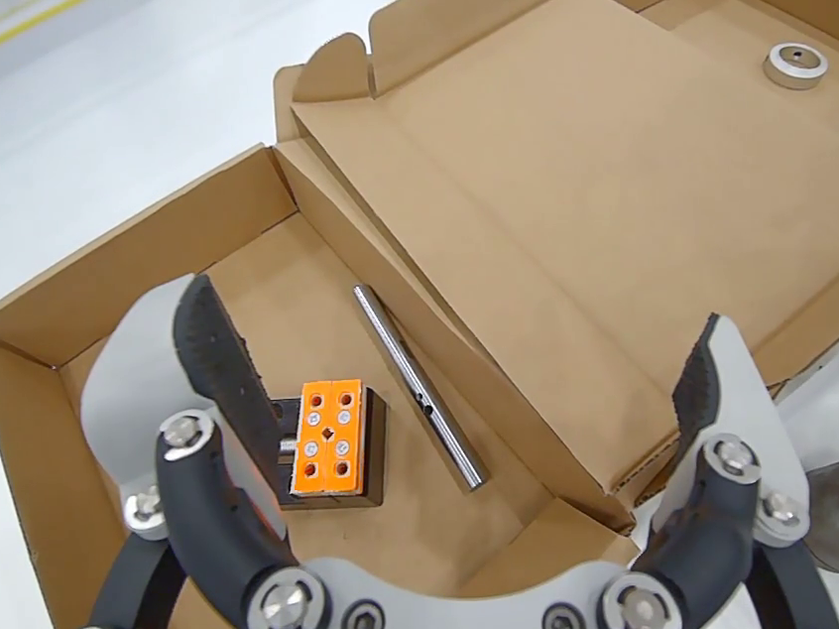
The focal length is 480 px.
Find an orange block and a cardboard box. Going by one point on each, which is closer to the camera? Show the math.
Orange block: pixel (329, 438), depth: about 23.7 cm
Cardboard box: pixel (589, 165), depth: about 30.3 cm
Comparison: 23.7 < 30.3
Closer: orange block
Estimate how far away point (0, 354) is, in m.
0.276
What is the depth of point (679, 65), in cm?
33.6
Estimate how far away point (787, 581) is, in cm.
7.2
